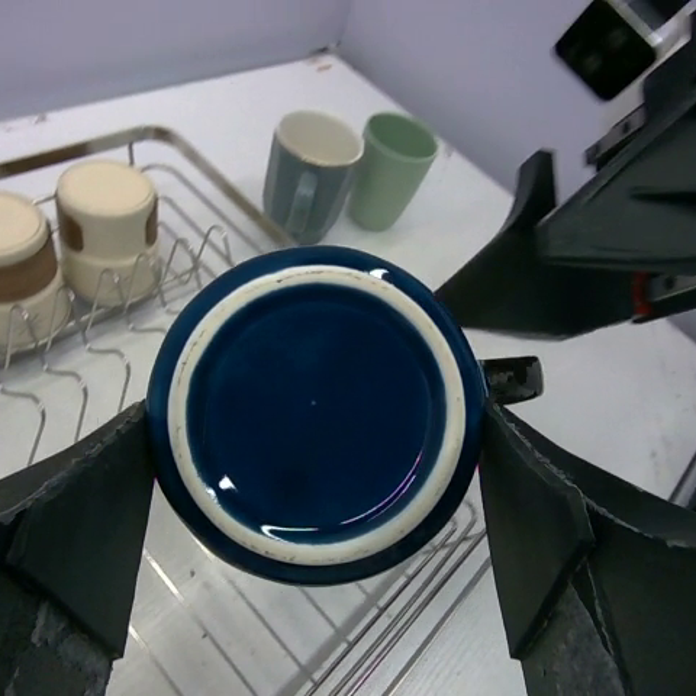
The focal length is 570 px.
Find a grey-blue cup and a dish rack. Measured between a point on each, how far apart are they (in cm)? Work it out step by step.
Grey-blue cup: at (316, 151), depth ≈ 52.6 cm
Dish rack: at (213, 630), depth ≈ 34.9 cm
Offset across the image ≈ 36.4 cm
Depth offset = 52.6 − 34.9 = 17.7 cm
Distance = √(offset across the image² + depth offset²) = √(36.4² + 17.7²) = 40.5 cm
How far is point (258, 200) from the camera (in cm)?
59.6
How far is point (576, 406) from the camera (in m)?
0.550
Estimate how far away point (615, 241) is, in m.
0.171
